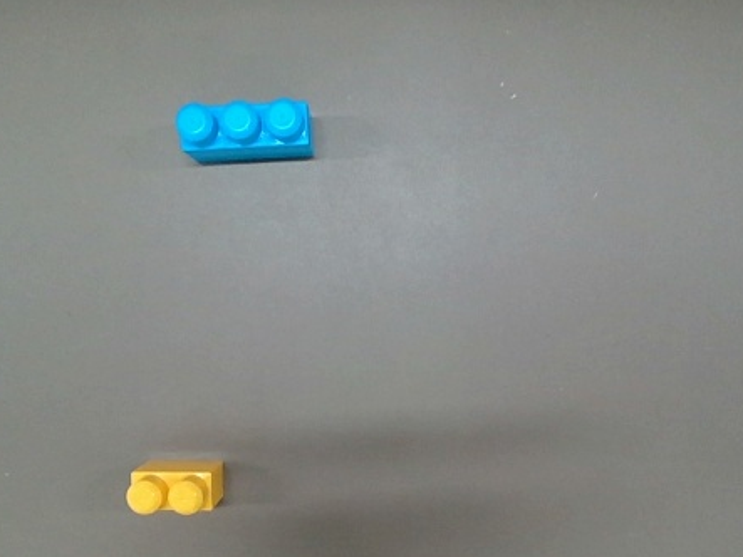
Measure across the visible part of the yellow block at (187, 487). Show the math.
Physical span: about 6.8 cm
Opposite edges: (129, 487), (222, 487)
Span in pixels = 222 - 129 = 93 px
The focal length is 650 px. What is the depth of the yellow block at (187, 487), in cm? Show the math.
Depth = focal length * physical span / span in pixels = 650 * 6.8 / 93 = 47.5 cm
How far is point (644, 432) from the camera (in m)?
0.540
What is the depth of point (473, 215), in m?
0.521
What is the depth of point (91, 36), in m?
0.504
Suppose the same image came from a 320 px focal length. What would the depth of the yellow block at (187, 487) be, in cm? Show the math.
Depth = focal length * physical span / span in pixels = 320 * 6.8 / 93 = 23.4 cm
